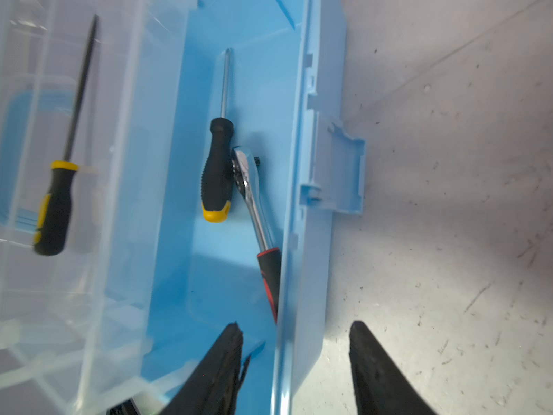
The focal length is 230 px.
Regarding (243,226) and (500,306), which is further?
(243,226)

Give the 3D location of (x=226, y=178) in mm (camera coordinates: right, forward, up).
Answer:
(-39, 187, 22)

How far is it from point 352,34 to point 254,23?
0.076 meters

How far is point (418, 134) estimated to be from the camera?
0.141m

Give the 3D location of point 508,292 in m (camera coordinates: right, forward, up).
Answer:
(0.120, 0.112, -0.041)

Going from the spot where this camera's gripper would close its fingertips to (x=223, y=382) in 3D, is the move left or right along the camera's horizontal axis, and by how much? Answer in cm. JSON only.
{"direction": "left", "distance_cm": 2.4}

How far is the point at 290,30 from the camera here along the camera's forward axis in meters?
0.180

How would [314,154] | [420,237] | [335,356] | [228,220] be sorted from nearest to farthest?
[314,154] < [420,237] < [335,356] < [228,220]

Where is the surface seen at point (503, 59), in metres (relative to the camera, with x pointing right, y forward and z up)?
(0.124, 0.116, 0.075)

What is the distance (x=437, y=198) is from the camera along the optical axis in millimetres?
134

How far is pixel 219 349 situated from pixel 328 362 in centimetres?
12.9

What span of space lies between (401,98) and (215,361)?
16.9 centimetres

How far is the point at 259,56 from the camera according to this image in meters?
0.193

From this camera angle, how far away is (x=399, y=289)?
145 mm

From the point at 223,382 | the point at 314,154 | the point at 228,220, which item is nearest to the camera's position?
the point at 223,382

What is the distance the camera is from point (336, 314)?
0.172 meters

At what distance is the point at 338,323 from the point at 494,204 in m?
0.121

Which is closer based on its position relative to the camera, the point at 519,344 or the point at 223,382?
the point at 223,382

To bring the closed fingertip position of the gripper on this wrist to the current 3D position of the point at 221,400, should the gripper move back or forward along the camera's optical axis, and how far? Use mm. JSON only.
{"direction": "back", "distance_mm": 20}

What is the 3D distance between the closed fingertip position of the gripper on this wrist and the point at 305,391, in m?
0.128

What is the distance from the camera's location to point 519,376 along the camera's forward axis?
0.357ft

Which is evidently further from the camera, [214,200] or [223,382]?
[214,200]

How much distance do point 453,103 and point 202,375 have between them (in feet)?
0.571

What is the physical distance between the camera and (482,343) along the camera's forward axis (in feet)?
0.388

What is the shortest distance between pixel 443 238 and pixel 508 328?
0.162 feet

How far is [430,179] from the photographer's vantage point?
0.136 metres

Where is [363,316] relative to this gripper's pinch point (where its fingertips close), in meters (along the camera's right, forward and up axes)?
(0.053, 0.064, -0.022)
